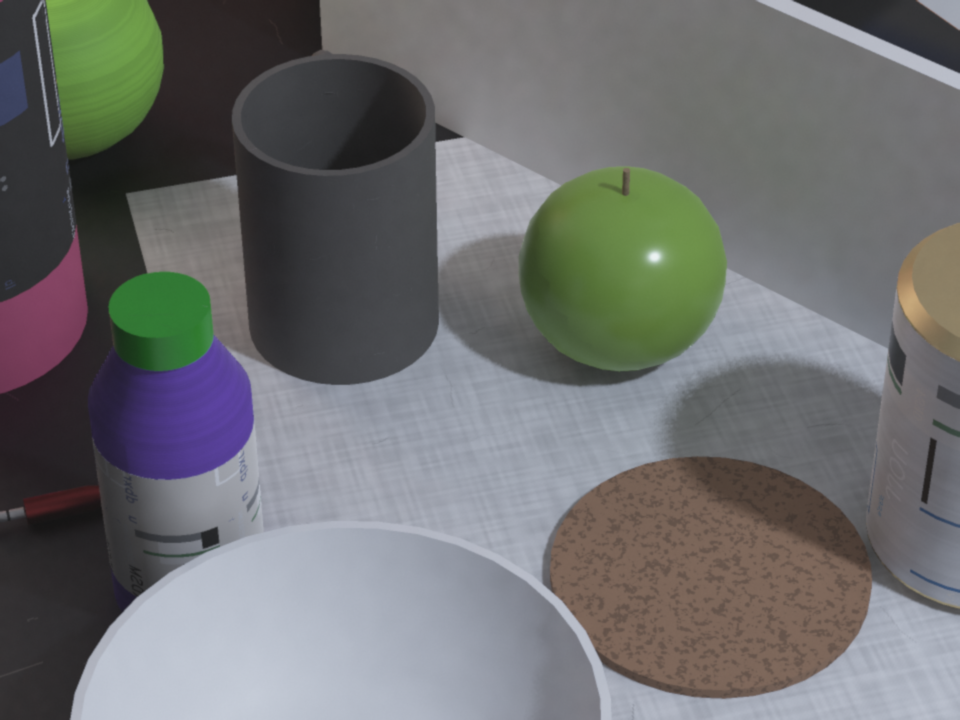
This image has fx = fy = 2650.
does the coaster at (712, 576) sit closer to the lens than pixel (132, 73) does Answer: yes
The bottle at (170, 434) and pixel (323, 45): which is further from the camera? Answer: pixel (323, 45)
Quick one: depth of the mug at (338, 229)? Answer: 88.5 centimeters
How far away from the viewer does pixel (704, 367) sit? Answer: 93.8 centimeters
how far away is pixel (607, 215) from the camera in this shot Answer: 89.7 centimeters
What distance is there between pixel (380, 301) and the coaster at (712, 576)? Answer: 15.1 centimeters
